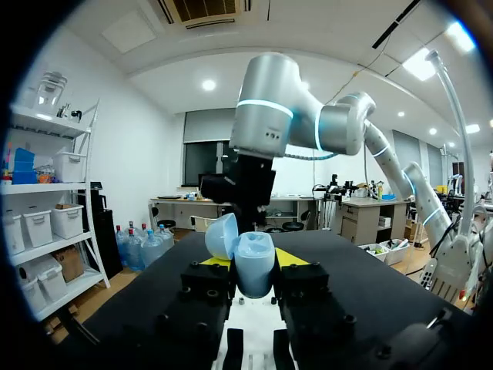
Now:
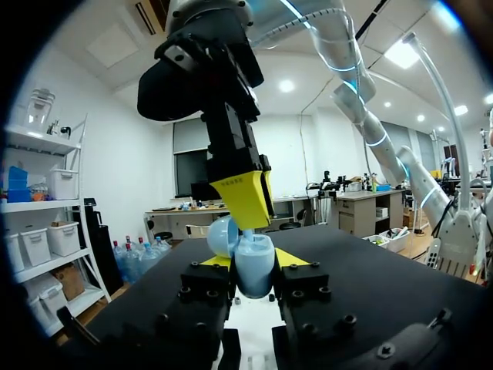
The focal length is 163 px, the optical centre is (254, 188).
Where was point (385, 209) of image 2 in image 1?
[388, 219]
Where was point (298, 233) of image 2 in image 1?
[300, 236]
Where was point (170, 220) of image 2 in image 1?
[175, 208]
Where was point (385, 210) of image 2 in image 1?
[388, 219]
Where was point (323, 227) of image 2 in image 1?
[326, 232]
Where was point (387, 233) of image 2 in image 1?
[387, 243]
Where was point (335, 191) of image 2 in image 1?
[341, 195]
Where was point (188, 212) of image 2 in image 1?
[193, 202]
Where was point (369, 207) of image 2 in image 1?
[372, 215]
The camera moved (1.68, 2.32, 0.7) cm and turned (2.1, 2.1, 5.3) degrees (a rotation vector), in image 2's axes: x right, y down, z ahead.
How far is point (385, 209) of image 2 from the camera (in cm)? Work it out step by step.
Match in image 1: (388, 219)
Lens distortion: too large to triangulate
Estimated depth ≈ 161.3 cm
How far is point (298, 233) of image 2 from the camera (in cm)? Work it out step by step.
Match in image 1: (300, 236)
Lens distortion: small
Corrected for the turn = (300, 236) rotated by (-2.1, -2.1, -5.3) degrees = (299, 238)
Parallax in y = 238 - 233 = 5 px, too small to triangulate
Estimated depth ≈ 64.1 cm
